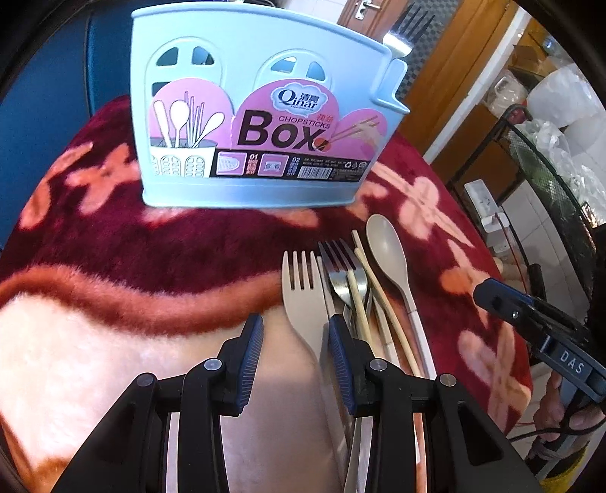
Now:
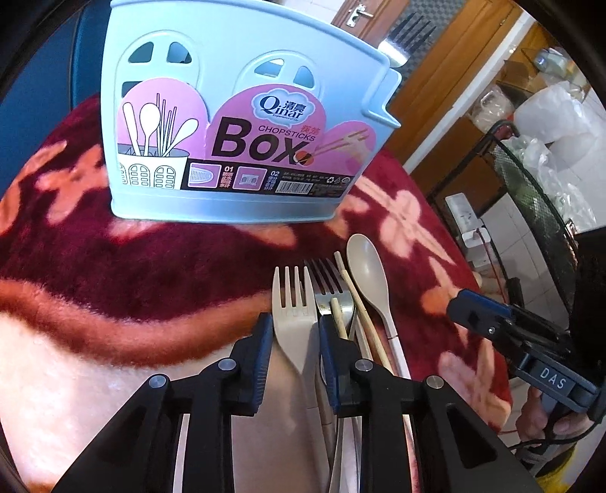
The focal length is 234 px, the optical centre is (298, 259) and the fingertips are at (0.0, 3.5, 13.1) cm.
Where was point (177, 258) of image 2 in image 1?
[208, 238]
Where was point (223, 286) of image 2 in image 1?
[251, 262]
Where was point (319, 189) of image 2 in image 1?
[337, 174]
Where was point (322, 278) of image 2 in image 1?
[336, 258]
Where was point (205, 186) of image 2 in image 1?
[232, 173]
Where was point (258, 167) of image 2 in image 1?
[280, 154]
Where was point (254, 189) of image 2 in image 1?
[277, 174]
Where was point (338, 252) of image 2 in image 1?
[355, 231]
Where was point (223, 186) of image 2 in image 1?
[249, 172]
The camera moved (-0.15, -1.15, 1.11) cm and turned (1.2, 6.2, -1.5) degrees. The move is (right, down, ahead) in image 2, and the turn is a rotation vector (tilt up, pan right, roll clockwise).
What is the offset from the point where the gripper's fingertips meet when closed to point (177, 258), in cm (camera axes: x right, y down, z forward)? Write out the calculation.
Match in image 1: (208, 238)
Lens distortion: small
With the camera's turn undone = (208, 238) rotated by (-1.2, -6.2, 1.5) degrees = (178, 239)
Shift in y = 239 − 258 = -19 px
Pixels from centre = 239 − 259 = -20 px
Depth = (focal length × move down − pixels from centre × move ahead) ÷ shift = (234 × (-1.15) − (-20) × 1.11) ÷ (-19) = (-269.1 − (-22.2)) ÷ (-19) = -246.9 ÷ (-19) = 13.0 cm
Right of the camera ≈ -7.4 cm
Down from the camera ≈ -0.1 cm
From the fingertips = (right, down, depth) − fingertips = (-7.4, -0.1, 13.0) − (0.0, 3.5, 13.1) = (-7.4, -3.6, -0.1) cm
Would closing now pinch that exact spot? no
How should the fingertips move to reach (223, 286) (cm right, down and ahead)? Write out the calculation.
Match in image 1: (251, 262)
Lens distortion: small
With the camera's turn undone = (251, 262) rotated by (-1.2, -6.2, 1.5) degrees = (224, 265)
Shift in y = 265 − 286 = -21 px
Pixels from centre = 265 − 259 = 6 px
Depth = (focal length × move down − pixels from centre × move ahead) ÷ shift = (234 × (-1.15) − 6 × 1.11) ÷ (-21) = (-269.1 − 6.66) ÷ (-21) = -275.76 ÷ (-21) = 13.1 cm
Right of the camera ≈ -4.4 cm
Down from the camera ≈ 1.6 cm
From the fingertips = (right, down, depth) − fingertips = (-4.4, 1.6, 13.1) − (0.0, 3.5, 13.1) = (-4.4, -1.9, 0.0) cm
Would closing now pinch that exact spot? maybe
